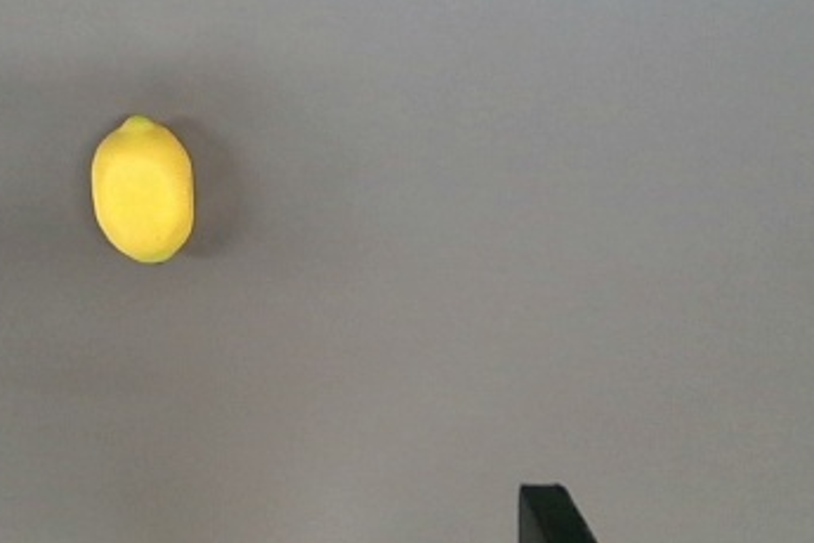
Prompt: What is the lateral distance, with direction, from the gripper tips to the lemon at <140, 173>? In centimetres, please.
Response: 8.7 centimetres to the left.

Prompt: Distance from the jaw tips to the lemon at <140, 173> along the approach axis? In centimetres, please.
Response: 38.6 centimetres.

